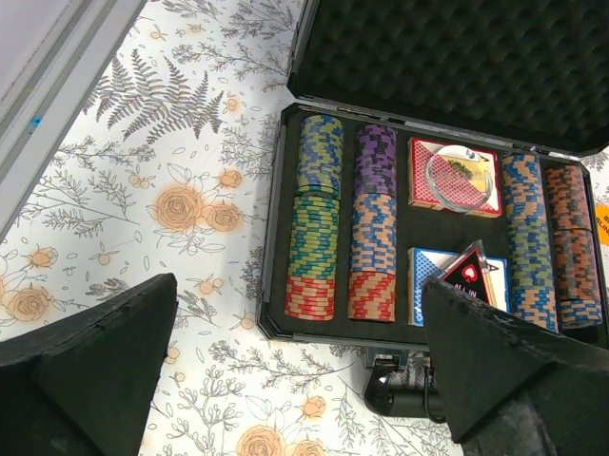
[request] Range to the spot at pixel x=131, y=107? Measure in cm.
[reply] About 39.0 cm.
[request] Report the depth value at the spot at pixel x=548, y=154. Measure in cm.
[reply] Estimated at 42.3 cm.
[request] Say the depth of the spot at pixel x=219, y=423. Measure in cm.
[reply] I'd estimate 33.1 cm.
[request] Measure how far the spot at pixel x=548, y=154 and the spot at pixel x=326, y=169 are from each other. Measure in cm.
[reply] ~24.9 cm
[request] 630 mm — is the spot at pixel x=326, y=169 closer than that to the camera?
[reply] yes
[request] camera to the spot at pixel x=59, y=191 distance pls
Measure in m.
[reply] The camera is 0.353 m from the spot at pixel x=59, y=191.
